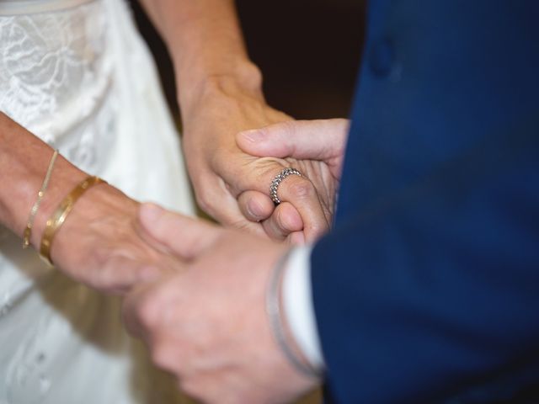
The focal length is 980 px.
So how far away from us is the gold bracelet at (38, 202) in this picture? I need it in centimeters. 58.2 centimeters
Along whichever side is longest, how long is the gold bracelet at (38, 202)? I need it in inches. 2.4 inches
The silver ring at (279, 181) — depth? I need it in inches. 25.6 inches
